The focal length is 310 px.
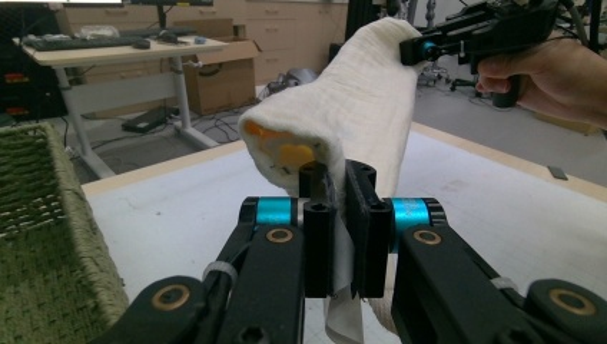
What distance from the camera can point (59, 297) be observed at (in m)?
0.277

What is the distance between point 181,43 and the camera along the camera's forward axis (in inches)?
61.01

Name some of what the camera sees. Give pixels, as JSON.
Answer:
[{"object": "cloth", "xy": [344, 115]}]

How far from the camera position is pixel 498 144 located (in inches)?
91.75

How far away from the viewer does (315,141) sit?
124 millimetres

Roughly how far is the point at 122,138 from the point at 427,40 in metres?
2.252

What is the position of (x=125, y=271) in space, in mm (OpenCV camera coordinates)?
(-181, 101, 312)

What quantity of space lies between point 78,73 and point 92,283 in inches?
97.95

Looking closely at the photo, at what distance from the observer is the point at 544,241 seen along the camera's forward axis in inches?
14.82

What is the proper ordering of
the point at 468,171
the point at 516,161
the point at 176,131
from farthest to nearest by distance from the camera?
the point at 176,131 > the point at 516,161 > the point at 468,171

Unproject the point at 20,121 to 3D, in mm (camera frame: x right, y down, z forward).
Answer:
(-2060, -371, 2244)

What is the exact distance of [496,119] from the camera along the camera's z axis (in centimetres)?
279.2

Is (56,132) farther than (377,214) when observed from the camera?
Yes

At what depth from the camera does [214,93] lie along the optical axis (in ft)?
8.139

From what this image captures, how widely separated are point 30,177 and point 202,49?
1359mm

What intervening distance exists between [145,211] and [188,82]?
228.3 centimetres

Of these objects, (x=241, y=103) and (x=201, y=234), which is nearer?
(x=201, y=234)

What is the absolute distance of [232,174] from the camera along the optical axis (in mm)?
484
